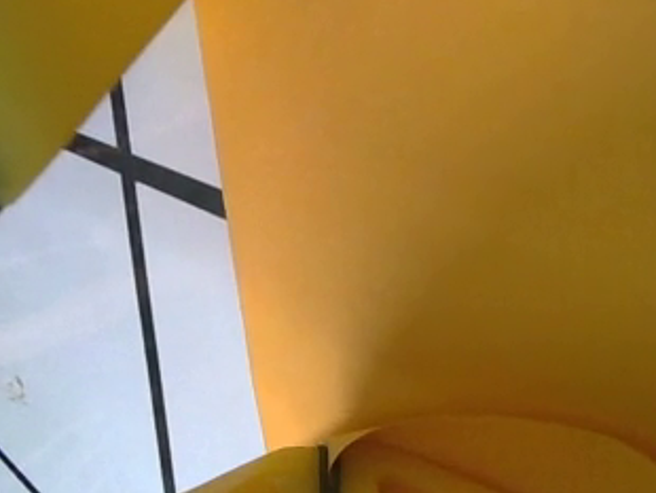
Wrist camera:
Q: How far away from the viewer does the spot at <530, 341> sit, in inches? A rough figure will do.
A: 3 in
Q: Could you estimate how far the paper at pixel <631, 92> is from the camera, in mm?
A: 60 mm
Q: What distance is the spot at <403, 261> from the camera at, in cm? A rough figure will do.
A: 8 cm
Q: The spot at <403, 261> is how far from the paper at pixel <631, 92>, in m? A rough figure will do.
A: 0.03 m
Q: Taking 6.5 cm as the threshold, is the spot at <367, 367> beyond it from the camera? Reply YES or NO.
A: YES
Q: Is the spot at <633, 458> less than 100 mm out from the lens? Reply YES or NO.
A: YES
